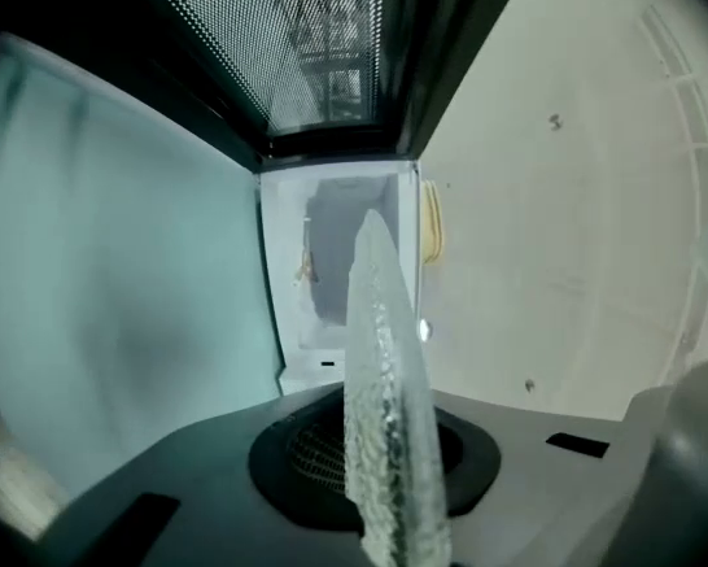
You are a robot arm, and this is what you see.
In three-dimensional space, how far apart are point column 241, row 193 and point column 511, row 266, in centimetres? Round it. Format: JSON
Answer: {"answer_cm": 347}
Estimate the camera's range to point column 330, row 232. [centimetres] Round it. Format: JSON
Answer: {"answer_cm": 54}
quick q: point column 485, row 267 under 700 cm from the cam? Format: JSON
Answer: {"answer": true}
